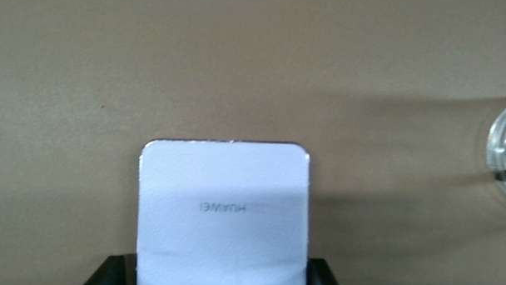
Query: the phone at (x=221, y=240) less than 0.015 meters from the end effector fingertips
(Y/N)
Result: N
